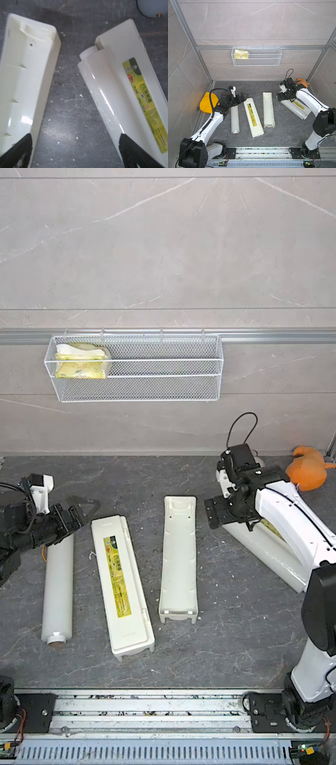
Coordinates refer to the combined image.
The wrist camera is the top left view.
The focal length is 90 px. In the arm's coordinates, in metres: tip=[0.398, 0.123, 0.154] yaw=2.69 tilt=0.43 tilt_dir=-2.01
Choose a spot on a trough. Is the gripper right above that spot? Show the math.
Trough: at (21, 87)
Going straight down, the gripper lands at: (80, 103)
Gap right in the image ~ -0.150 m
Gap up in the image ~ 0.038 m
Image right, in the arm's axes = (cos(yaw), sin(yaw)) = (cos(2.69), sin(2.69)) = (-0.900, 0.436)
Image up, in the arm's axes = (-sin(yaw), cos(yaw)) = (-0.436, -0.900)
Move = gap right * image right + gap up * image up = -0.150 * (-0.900, 0.436) + 0.038 * (-0.436, -0.900) = (0.118, -0.100) m
Target = tip + move = (0.398, 0.123) + (0.118, -0.100) = (0.516, 0.023) m
Length of the move = sqrt(0.118**2 + (-0.100)**2) = 0.155 m
Lined up (within 0.02 m)? 0.155 >= 0.02, so no
